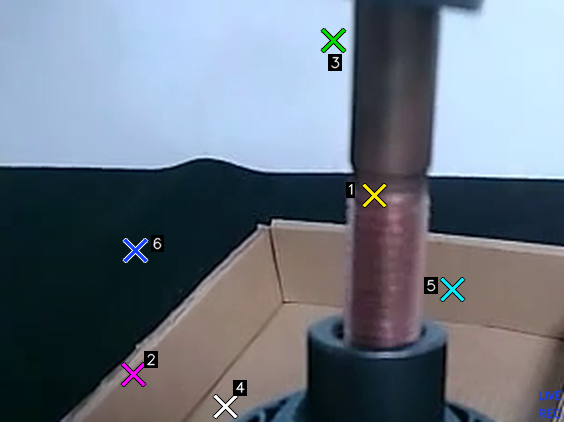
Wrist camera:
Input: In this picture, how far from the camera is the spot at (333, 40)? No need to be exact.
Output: 50 centimeters.
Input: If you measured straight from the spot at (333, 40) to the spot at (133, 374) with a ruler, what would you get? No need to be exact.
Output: 25 centimeters.
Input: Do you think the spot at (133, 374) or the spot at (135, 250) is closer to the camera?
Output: The spot at (133, 374).
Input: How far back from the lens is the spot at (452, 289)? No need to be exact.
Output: 36 centimeters.
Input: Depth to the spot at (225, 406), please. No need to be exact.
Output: 35 centimeters.
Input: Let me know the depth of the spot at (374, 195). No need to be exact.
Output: 11 centimeters.
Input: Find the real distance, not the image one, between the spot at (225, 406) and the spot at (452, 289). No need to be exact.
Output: 11 centimeters.
